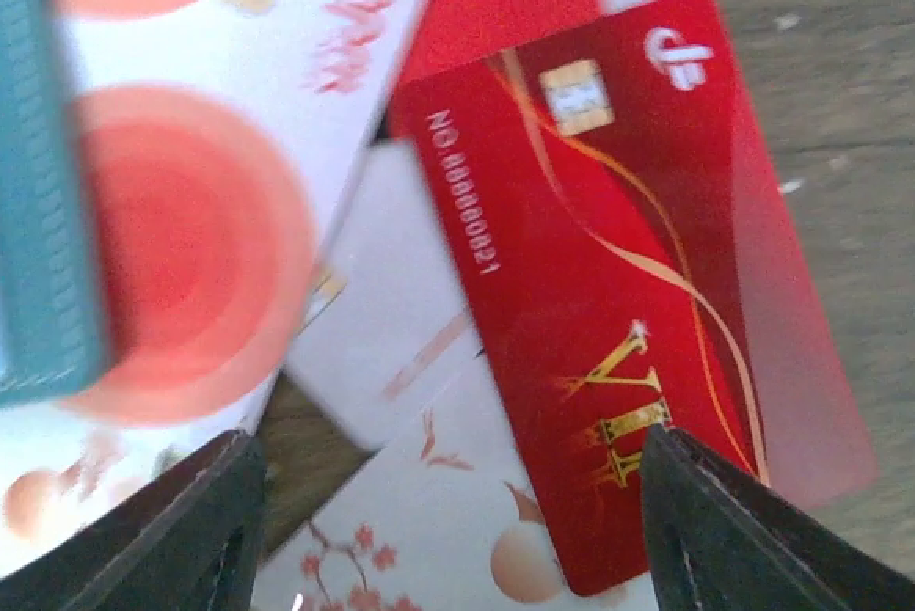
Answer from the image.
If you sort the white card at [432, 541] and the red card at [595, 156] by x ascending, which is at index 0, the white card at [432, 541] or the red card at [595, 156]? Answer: the white card
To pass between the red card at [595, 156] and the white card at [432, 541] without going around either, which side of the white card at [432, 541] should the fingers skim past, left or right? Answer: right
